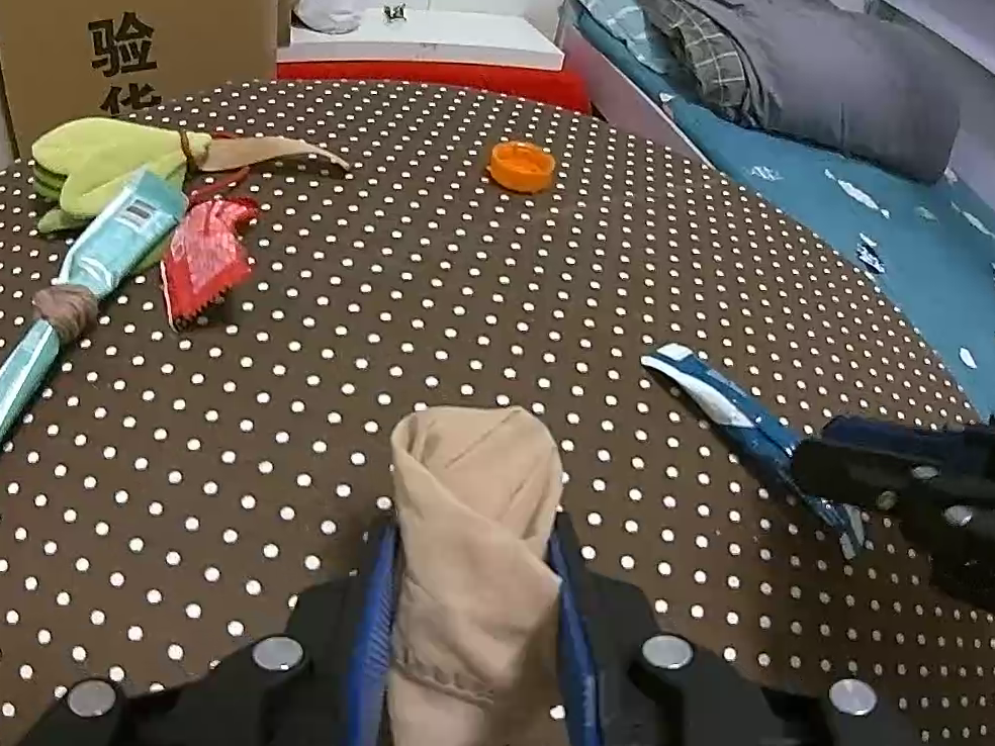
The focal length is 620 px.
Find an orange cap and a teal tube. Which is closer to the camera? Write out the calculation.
Orange cap: pixel (522, 166), depth ≈ 28.2 cm
Teal tube: pixel (57, 330), depth ≈ 17.2 cm
Compare the depths: 17.2 < 28.2
Closer to the camera: teal tube
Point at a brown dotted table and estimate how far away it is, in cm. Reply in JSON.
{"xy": [360, 360], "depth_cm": 20.4}
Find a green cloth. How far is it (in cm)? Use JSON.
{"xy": [97, 168], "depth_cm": 21.7}
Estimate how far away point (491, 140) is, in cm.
31.7
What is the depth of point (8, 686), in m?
0.11
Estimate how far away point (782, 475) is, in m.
0.20
